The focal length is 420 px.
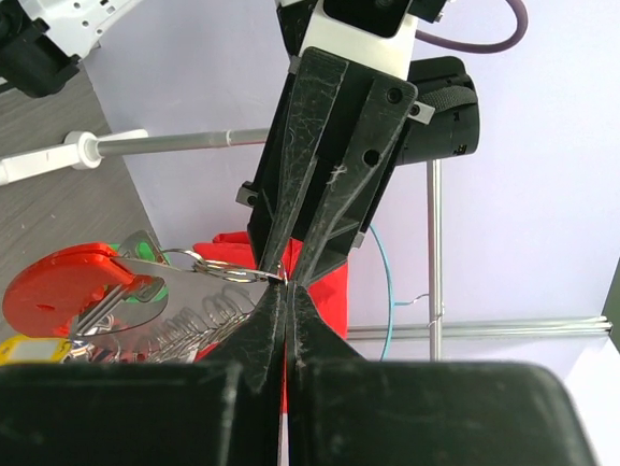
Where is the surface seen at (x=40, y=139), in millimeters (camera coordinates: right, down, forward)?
(-384, -133, 582)

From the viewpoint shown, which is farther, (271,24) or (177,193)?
(177,193)

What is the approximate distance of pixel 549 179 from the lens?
788mm

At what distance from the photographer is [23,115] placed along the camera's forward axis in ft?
1.824

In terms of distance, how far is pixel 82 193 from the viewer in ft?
2.155

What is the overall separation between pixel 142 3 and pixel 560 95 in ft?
2.309

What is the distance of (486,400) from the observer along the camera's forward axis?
0.033m

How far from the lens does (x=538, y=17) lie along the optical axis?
65.8 centimetres

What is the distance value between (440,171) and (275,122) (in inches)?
16.78

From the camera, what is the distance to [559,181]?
789 millimetres

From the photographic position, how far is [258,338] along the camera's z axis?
0.094 metres

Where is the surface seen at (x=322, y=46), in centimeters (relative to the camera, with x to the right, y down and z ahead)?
(0.6, -9.1, 20.8)

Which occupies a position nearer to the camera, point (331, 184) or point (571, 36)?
point (331, 184)

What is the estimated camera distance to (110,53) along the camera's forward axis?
2.396ft

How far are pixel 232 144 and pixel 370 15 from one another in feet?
1.407

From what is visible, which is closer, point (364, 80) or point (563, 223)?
point (364, 80)

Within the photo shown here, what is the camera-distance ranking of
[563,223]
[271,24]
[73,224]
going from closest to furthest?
[73,224], [271,24], [563,223]

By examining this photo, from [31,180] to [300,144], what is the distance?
1.716ft

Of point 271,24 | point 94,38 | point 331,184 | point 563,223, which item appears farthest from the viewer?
point 563,223

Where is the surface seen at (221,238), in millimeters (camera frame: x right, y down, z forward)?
(-163, 10, 773)

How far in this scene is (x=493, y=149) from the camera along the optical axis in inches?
30.25

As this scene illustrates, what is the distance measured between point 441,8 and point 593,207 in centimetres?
77.0

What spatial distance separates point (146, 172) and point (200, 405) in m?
0.885
